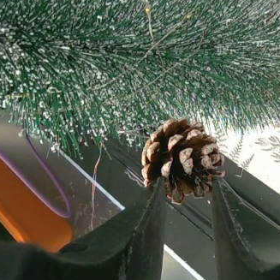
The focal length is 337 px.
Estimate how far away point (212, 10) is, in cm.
19.7
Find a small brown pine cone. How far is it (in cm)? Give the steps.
Position in the image: (182, 160)
Edge pixels: (154, 131), (206, 193)
Size in the image = sqrt((206 - 154)^2 + (193 - 131)^2) = 81 px
Real size ≈ 3.6 cm
Depth = focal length * real size / size in the image = 337 * 3.6 / 81 = 15.0 cm
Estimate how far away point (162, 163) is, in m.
0.147
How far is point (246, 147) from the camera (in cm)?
38.4
